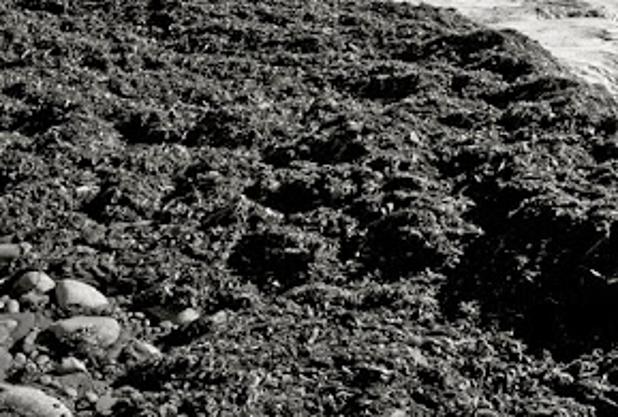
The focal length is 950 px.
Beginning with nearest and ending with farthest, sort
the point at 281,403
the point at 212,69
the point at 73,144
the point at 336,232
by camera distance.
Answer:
the point at 281,403
the point at 336,232
the point at 73,144
the point at 212,69

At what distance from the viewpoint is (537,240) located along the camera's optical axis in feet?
11.2

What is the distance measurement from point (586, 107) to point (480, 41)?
1204mm

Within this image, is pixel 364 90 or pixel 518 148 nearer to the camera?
pixel 518 148

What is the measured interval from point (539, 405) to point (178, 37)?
3.65 meters

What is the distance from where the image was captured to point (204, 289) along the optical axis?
3295 mm

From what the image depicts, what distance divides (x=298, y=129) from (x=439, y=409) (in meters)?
2.06

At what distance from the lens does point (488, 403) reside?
2.74 m

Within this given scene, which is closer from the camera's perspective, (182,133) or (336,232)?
(336,232)

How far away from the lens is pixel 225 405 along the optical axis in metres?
2.69

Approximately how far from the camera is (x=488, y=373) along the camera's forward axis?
2.87 meters

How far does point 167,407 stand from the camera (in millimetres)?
2692

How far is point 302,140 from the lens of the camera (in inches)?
171

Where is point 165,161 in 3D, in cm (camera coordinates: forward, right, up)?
(417, -63, 21)

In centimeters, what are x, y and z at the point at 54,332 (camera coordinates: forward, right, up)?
(302, -80, -38)

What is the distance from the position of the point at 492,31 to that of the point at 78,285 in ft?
11.0

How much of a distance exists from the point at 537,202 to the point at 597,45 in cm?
334

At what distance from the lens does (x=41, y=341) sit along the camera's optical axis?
9.86 ft

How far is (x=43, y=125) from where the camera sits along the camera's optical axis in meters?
4.51

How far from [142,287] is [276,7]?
3327mm

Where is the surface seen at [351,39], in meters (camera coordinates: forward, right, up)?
(5.72, 0.26, 1.03)

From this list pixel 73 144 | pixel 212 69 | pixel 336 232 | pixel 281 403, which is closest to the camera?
pixel 281 403

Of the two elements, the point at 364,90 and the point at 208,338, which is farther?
the point at 364,90
